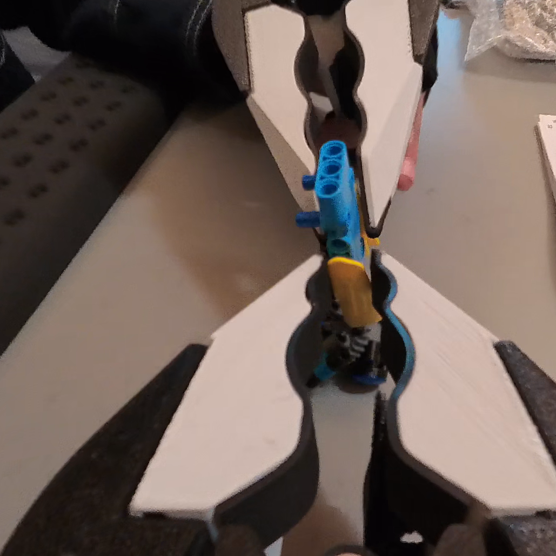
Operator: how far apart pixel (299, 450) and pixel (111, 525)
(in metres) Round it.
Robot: 0.03
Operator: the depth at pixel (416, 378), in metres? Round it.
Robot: 0.08
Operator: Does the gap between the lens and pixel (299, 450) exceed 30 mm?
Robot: yes
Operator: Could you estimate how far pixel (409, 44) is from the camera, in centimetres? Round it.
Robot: 16
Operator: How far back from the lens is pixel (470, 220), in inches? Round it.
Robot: 10
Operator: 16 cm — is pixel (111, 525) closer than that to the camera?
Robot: yes
